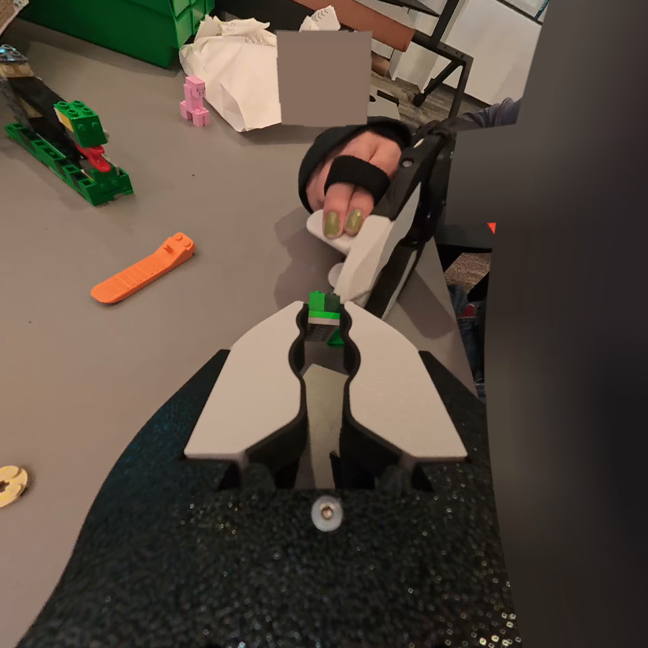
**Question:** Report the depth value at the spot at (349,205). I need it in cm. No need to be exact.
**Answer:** approx. 17 centimetres

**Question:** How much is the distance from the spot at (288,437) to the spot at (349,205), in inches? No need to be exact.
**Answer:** approx. 6 inches

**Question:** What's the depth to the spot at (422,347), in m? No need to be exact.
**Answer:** approx. 0.23 metres

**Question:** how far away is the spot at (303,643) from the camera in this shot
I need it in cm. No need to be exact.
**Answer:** approx. 4 centimetres

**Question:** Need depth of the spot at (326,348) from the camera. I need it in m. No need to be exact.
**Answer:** approx. 0.20 metres

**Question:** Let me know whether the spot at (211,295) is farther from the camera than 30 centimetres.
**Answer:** no

